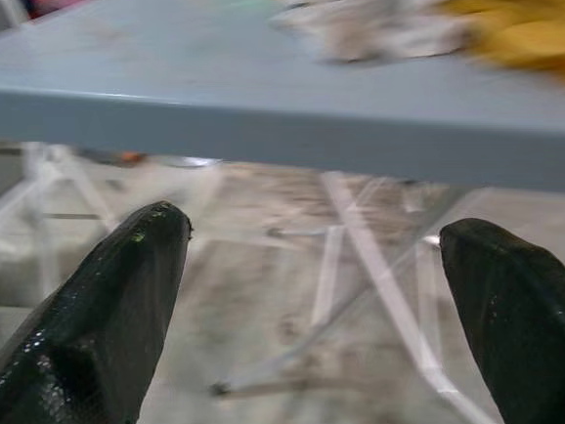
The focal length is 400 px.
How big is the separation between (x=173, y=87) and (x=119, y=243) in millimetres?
199

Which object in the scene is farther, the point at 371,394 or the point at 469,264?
the point at 371,394

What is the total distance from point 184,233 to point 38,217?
854mm

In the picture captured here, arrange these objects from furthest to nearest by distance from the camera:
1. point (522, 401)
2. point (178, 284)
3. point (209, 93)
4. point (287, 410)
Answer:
point (287, 410)
point (209, 93)
point (178, 284)
point (522, 401)

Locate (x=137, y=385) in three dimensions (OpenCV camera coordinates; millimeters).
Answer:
(-27, 32, 74)

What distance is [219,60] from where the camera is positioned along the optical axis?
0.902 ft

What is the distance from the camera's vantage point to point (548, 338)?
0.204 feet

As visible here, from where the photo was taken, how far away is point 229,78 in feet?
0.833

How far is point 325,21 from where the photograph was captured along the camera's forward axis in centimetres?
28.8

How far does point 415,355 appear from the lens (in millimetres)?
874

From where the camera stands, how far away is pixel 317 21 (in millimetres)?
293

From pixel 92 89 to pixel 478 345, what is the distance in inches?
10.29

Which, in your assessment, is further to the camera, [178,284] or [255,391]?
[255,391]

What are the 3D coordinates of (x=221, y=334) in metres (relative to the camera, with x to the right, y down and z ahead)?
(-0.146, 0.294, 0.954)

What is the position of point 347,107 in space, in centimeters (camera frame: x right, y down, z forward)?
(3.6, -5.8, 22.2)

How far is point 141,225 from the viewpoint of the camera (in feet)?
0.265

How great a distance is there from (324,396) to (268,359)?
147 millimetres

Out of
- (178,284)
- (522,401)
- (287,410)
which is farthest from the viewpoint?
(287,410)

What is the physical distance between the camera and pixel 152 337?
80mm

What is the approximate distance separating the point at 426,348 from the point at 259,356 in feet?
1.226

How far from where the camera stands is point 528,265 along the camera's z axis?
0.225 feet

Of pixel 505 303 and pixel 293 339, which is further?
pixel 293 339
